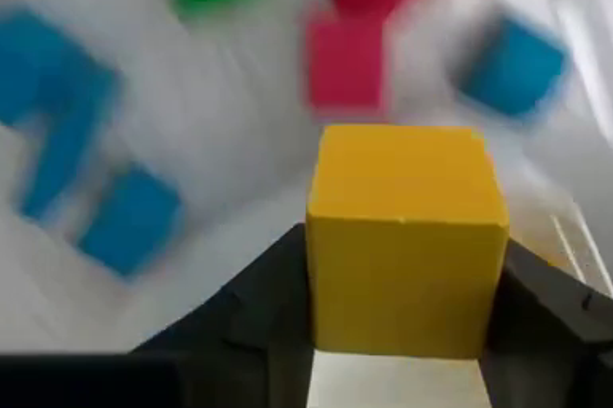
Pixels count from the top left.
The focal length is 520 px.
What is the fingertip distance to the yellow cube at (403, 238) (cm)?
about 3.3 centimetres

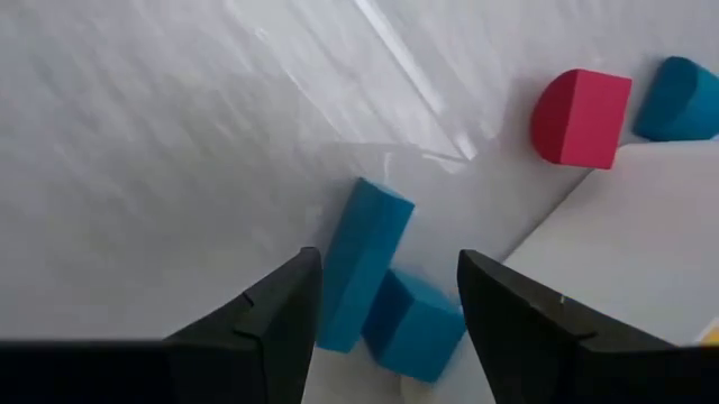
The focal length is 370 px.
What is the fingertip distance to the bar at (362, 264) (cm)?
about 2.5 centimetres

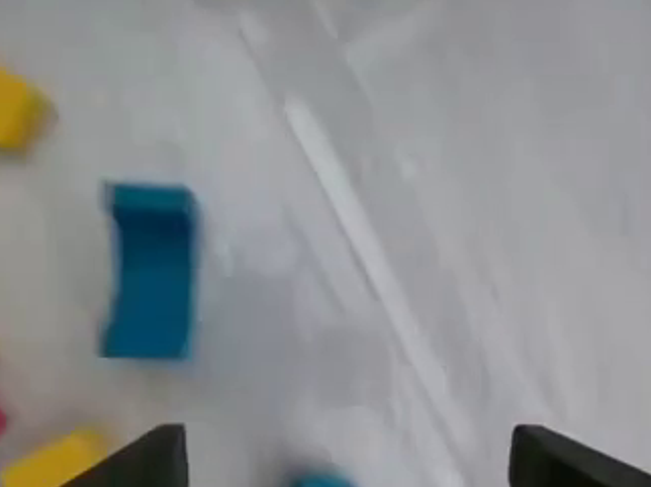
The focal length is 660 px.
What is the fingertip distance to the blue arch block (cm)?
about 15.5 centimetres

